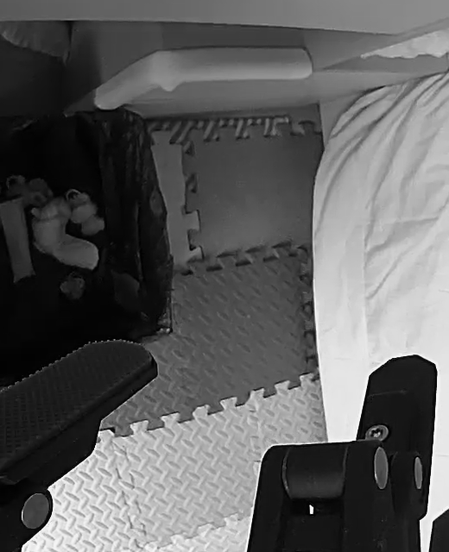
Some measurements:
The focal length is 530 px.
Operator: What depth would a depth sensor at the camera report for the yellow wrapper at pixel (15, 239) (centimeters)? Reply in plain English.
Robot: I'd say 79.6 centimetres.
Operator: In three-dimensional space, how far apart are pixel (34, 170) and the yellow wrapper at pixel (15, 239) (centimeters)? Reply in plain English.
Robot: The distance is about 11.3 centimetres.
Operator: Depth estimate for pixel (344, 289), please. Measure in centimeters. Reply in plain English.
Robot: Around 98.8 centimetres.
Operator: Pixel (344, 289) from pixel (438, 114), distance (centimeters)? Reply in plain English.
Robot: They're about 38.0 centimetres apart.
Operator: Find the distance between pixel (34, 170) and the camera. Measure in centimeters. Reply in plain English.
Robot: It's roughly 79.6 centimetres from the lens.
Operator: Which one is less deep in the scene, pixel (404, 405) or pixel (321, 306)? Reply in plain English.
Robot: Pixel (404, 405) is closest.
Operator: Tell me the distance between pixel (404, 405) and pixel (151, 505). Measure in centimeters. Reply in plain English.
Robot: They're about 99.8 centimetres apart.
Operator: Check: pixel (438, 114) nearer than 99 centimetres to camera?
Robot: yes
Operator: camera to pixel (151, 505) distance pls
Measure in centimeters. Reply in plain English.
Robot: About 99.9 centimetres from the camera.
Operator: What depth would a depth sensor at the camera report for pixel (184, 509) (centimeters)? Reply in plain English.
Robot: I'd say 103.8 centimetres.
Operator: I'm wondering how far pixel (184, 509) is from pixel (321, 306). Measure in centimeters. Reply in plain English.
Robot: That's roughly 51.5 centimetres.
